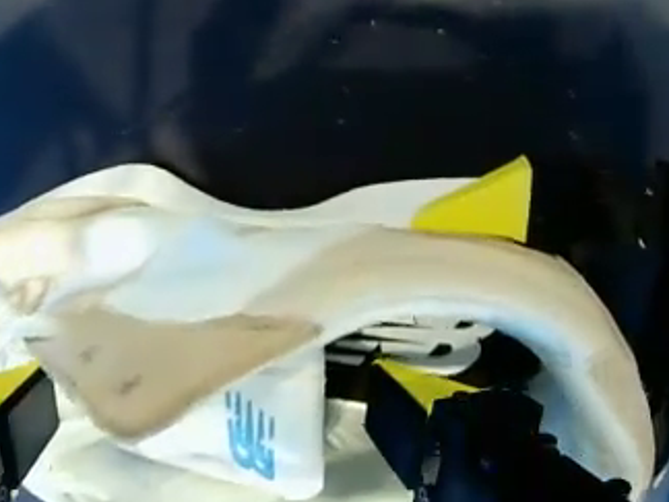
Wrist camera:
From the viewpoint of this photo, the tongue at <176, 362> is 8.0 cm away.
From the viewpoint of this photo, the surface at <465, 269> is 9.6 cm away.
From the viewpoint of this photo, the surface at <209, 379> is 7.7 cm away.
